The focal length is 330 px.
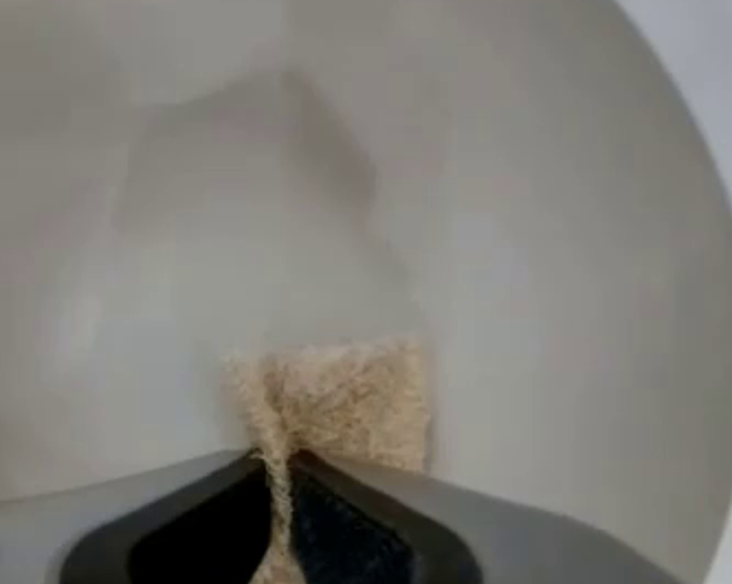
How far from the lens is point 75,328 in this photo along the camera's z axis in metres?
0.087

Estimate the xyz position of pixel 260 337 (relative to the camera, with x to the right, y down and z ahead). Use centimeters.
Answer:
(-3.6, 1.6, 11.0)

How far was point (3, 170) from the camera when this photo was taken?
7.3 cm

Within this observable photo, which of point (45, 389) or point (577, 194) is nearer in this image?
point (45, 389)

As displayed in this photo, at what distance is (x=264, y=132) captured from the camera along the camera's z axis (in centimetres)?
11.2

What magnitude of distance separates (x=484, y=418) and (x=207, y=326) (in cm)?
10.7

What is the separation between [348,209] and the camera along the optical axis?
0.121 meters

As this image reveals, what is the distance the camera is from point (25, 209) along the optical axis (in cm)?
7.9

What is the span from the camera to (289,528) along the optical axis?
97 mm

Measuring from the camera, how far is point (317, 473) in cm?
9.0

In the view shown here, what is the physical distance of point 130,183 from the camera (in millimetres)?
97

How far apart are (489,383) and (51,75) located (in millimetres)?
210

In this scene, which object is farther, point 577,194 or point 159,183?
point 577,194

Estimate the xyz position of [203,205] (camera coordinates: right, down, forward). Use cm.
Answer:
(-5.8, -3.2, 10.7)

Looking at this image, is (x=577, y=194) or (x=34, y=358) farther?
(x=577, y=194)

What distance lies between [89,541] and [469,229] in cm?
14.0

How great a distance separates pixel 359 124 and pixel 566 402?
138 millimetres

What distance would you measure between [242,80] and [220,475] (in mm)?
138

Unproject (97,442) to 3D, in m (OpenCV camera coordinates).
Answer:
(-0.090, 0.055, 0.085)

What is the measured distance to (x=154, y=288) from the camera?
0.329 ft

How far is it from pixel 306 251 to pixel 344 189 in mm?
27
